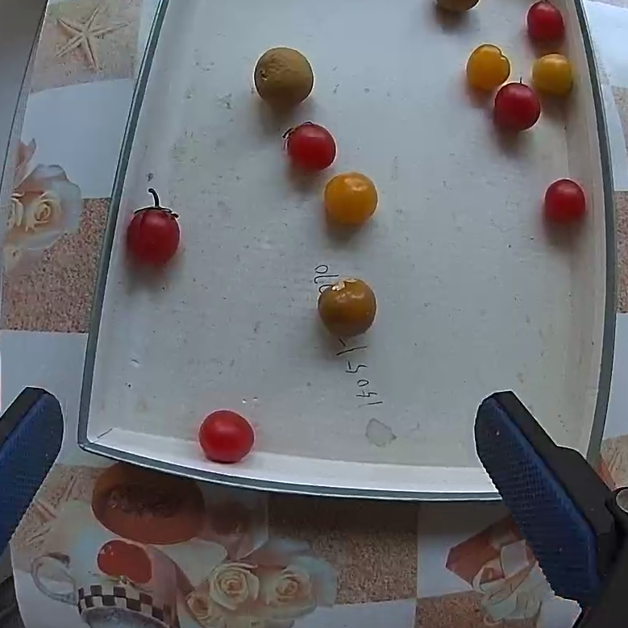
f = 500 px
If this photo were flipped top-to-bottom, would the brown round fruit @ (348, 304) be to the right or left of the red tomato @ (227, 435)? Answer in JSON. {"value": "right"}
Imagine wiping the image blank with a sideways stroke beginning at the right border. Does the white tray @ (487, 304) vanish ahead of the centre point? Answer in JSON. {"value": "yes"}
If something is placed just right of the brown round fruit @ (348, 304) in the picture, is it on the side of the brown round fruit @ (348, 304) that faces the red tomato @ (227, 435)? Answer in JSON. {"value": "no"}
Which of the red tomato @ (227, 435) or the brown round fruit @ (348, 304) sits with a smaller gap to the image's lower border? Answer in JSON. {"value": "the red tomato"}
